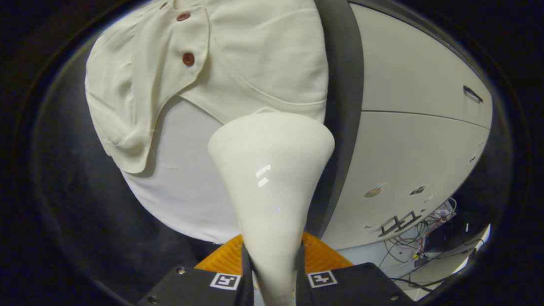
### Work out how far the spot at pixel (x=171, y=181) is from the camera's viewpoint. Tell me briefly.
Roughly 17.6 cm from the viewpoint.

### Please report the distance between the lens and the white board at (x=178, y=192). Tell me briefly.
About 18.6 cm.

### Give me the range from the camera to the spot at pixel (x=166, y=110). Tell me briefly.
Looks like 12.4 cm.

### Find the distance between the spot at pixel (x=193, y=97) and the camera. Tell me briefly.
Estimated at 11.9 cm.

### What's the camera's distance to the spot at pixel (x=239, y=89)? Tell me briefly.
Roughly 11.8 cm.

